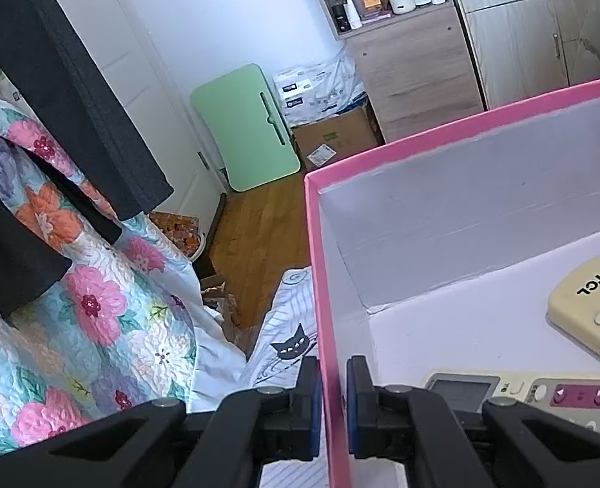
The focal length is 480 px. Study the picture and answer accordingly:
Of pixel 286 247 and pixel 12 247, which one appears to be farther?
pixel 286 247

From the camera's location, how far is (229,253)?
1.992 m

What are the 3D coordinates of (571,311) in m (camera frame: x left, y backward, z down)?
(-0.145, -0.227, 0.036)

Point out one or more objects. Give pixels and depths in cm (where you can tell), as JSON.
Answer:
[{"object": "floral quilt", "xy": [14, 352], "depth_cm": 58.9}, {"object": "pink box", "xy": [324, 269]}]

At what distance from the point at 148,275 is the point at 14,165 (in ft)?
1.277

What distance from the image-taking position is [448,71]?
1741 mm

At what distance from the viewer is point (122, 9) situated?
1.887 metres

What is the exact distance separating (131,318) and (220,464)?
0.942 meters

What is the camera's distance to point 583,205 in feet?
0.872

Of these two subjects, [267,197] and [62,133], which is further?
[267,197]

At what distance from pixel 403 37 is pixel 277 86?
57.4 centimetres

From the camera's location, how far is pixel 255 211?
2.217 meters

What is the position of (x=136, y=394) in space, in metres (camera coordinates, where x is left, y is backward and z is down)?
(0.333, -0.901, 0.302)

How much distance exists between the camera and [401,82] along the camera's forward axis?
70.74 inches

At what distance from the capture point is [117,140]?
2.486 feet

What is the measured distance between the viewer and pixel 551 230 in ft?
0.907

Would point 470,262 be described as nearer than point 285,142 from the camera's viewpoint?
Yes

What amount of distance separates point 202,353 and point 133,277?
8.88 inches
